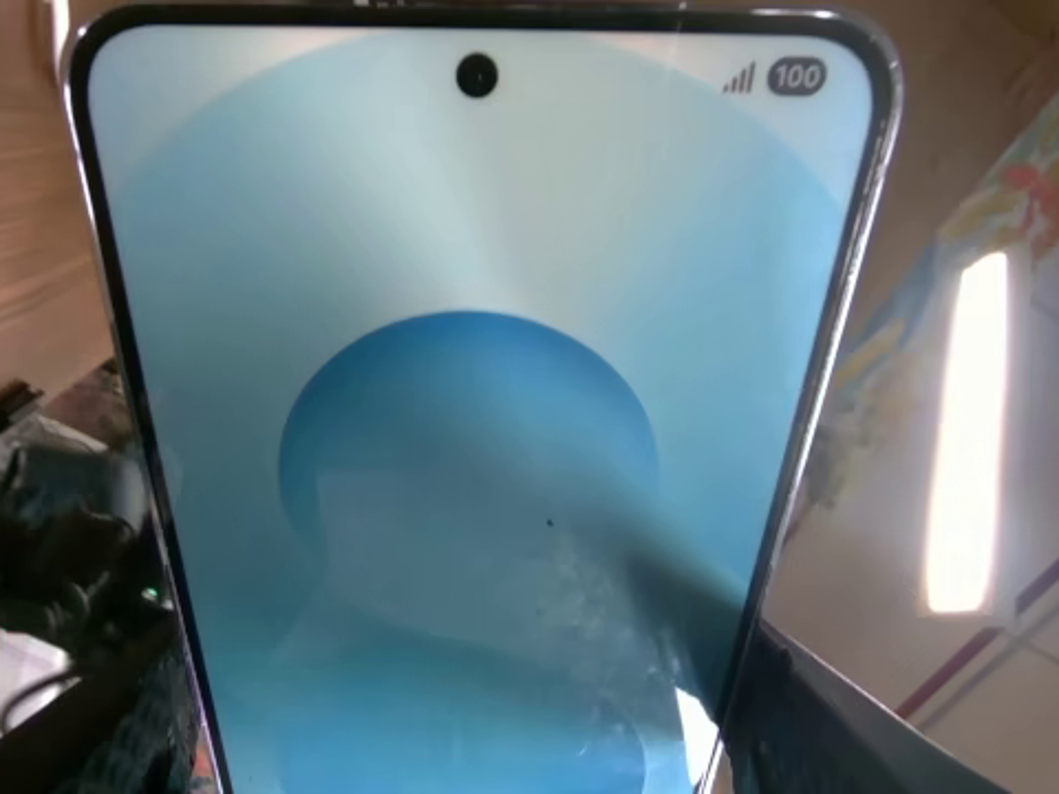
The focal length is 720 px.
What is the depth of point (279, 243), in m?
0.069
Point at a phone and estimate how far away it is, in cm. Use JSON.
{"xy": [482, 223], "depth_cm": 6.7}
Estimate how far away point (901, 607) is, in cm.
248.5
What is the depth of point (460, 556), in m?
0.083
